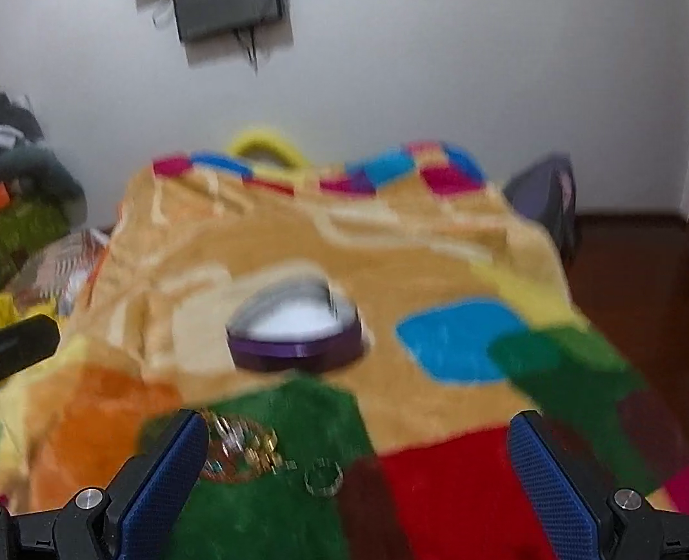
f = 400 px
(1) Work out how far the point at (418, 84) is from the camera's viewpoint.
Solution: Close to 1.37 meters.
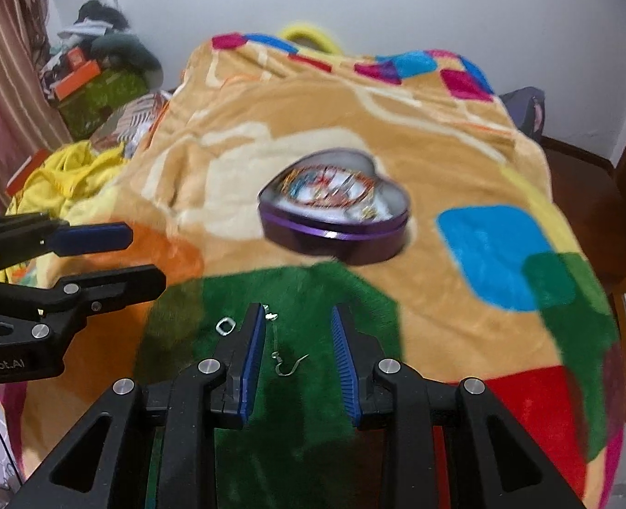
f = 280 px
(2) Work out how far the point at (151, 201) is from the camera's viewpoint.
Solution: Close to 0.23 meters.
